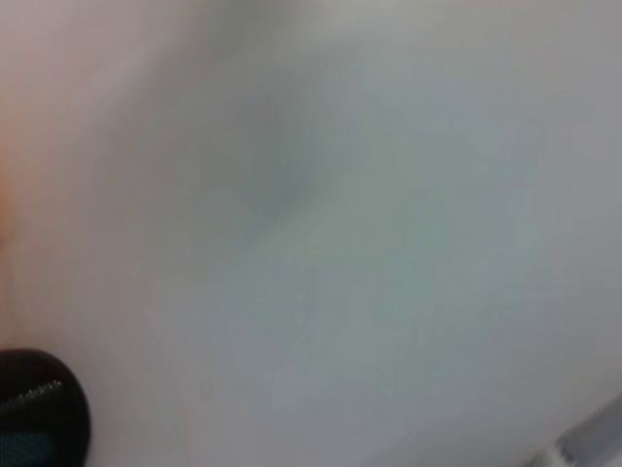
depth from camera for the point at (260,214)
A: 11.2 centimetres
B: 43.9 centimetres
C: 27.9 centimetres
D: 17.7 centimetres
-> C
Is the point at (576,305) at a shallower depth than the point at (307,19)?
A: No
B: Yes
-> B
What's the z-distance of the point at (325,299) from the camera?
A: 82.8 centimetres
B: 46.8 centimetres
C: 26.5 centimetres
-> C
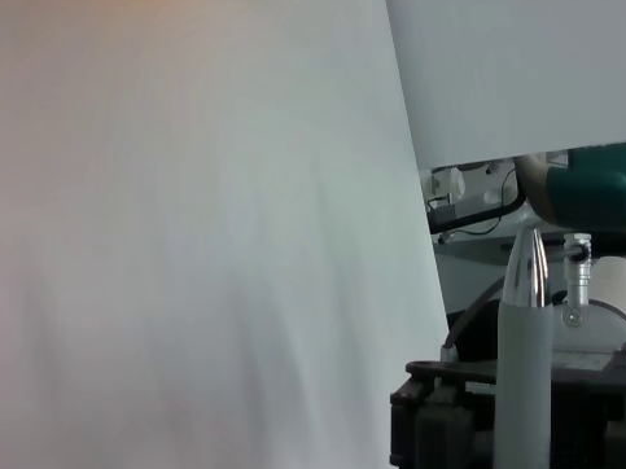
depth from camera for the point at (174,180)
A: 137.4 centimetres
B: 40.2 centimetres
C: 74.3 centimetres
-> B
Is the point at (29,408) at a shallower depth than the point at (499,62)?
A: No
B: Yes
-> B
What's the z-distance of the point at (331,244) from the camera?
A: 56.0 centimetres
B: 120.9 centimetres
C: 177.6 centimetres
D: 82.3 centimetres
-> A
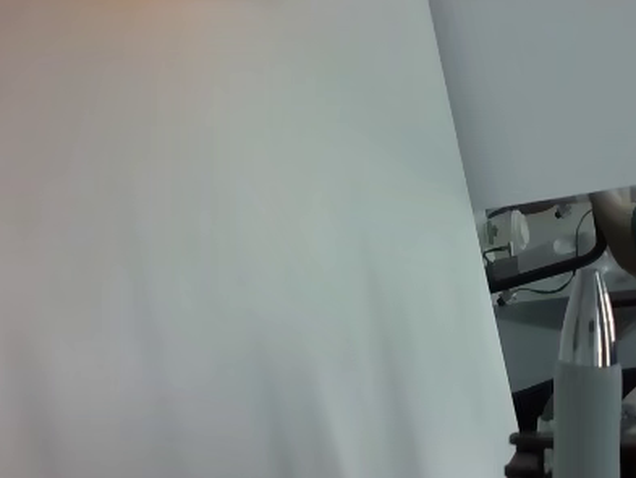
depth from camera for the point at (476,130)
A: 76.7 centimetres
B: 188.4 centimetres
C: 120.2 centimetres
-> A
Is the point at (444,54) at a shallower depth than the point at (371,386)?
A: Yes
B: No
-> B
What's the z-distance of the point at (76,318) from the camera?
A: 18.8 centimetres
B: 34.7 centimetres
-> B
